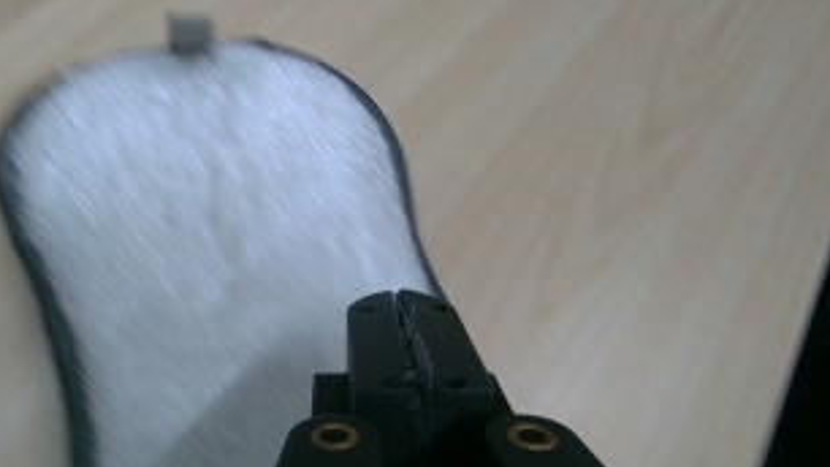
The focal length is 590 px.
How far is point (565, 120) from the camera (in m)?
0.194
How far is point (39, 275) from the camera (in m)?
0.137
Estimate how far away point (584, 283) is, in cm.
17.0
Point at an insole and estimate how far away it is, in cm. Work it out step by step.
Pixel: (202, 180)
Opposite edges: (45, 318), (415, 243)
Apparent size = sqrt((415 - 45)**2 + (318 - 243)**2) = 378 px
Actual size ~ 9.2 cm
Distance = focal length * actual size / apparent size = 590 * 9.2 / 378 = 14.4 cm
